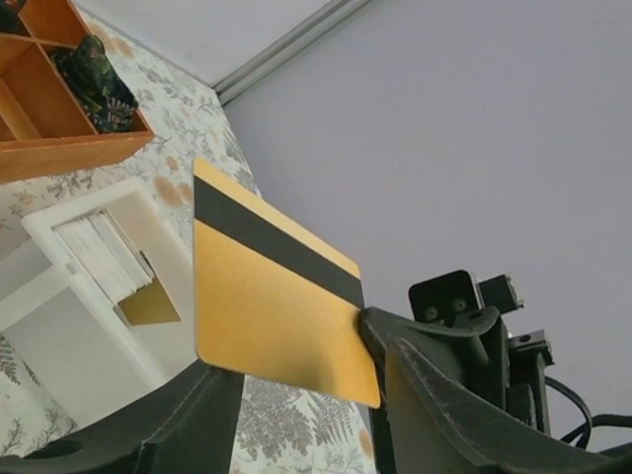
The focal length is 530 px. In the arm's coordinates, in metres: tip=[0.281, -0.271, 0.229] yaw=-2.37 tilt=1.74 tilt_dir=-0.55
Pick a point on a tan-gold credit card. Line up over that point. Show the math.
Tan-gold credit card: pixel (273, 289)
Spot straight below the gripper: (311, 351)
Gap right in the picture ≈ -0.021 m
Gap up in the picture ≈ 0.005 m
Picture right, in the arm's axes = (cos(yaw), sin(yaw)) = (cos(-2.37), sin(-2.37)) = (-0.717, -0.697)
Picture up, in the arm's axes = (-sin(yaw), cos(yaw)) = (0.697, -0.717)
Move = gap right · picture right + gap up · picture up = -0.021 · (-0.717, -0.697) + 0.005 · (0.697, -0.717) = (0.019, 0.011) m
Target = tip + move = (0.281, -0.271) + (0.019, 0.011) = (0.300, -0.260) m
Distance to move = √(0.019² + 0.011²) = 0.022 m
Lined up before moving (within 0.02 m)? 0.022 ≥ 0.02, so no
